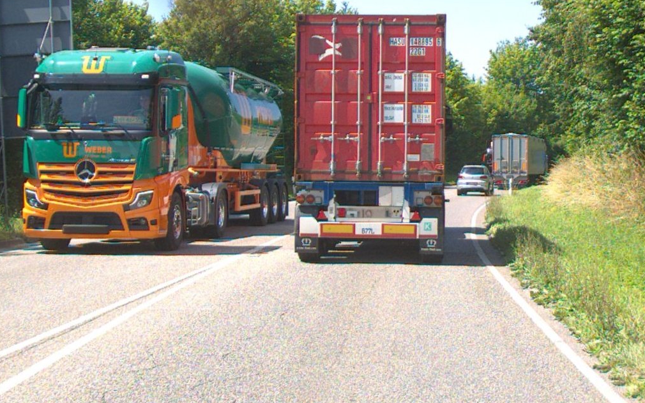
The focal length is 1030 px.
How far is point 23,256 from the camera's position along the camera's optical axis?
17.8 meters

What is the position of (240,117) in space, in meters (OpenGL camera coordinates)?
(-1.93, 1.89, -24.43)

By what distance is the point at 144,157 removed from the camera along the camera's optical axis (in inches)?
739

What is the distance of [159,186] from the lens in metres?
18.8

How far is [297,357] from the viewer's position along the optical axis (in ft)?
26.9

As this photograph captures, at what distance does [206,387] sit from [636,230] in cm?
1211

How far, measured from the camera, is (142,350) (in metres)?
8.52

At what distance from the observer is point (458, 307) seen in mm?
11156

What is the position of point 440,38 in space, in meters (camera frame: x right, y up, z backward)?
(1.81, 2.40, -15.74)

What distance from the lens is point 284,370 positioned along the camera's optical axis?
7772 millimetres

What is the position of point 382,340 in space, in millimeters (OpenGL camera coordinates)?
(521, -1157, -9027)

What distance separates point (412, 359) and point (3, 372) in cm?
309

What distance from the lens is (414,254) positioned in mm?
18000

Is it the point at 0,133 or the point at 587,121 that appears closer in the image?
the point at 0,133

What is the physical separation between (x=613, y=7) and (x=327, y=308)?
13.5 metres

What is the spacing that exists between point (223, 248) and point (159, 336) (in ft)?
33.3

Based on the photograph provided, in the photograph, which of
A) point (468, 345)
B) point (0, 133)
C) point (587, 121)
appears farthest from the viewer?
point (587, 121)

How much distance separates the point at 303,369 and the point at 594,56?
18008 mm

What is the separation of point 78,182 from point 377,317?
33.6ft

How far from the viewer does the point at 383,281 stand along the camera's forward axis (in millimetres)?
13601

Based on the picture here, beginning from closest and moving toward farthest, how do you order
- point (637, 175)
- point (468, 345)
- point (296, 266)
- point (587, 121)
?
point (468, 345), point (296, 266), point (637, 175), point (587, 121)

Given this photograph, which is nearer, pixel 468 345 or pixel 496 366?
pixel 496 366

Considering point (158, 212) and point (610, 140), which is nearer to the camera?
point (158, 212)
